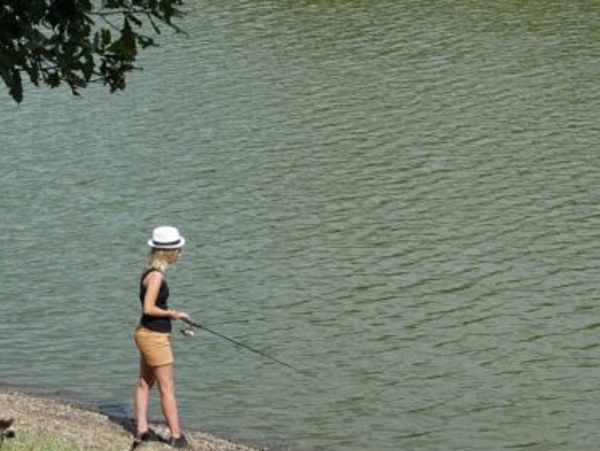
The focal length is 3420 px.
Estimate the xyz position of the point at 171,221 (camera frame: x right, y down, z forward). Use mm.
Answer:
(-1627, -51, 43163)

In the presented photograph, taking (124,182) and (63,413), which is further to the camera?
(124,182)

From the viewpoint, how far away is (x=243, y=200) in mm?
45187

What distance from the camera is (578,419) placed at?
104 ft

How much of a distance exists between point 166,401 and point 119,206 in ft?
57.2

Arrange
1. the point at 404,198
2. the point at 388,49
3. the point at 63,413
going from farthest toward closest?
1. the point at 388,49
2. the point at 404,198
3. the point at 63,413

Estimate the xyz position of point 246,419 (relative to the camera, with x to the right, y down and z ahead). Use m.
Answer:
(-0.49, 1.79, 31.53)

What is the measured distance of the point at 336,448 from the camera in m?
30.4

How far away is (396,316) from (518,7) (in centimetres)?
3241

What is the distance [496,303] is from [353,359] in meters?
3.66

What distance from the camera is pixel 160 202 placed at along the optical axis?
1766 inches

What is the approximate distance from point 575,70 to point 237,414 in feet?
93.0

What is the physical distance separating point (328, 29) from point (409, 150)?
15.0m

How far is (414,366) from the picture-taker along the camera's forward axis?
34309 mm

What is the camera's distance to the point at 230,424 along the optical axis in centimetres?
3132

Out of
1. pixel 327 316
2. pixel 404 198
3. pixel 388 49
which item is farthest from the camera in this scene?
pixel 388 49

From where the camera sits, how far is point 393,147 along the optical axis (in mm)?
50528

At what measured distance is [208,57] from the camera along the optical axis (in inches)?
2407

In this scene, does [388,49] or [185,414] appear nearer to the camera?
[185,414]

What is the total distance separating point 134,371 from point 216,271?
5945 mm

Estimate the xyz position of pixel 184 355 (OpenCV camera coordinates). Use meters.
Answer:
(-1.18, 1.32, 34.72)

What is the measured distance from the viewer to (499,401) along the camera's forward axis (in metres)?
32.5

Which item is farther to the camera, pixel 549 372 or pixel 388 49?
pixel 388 49
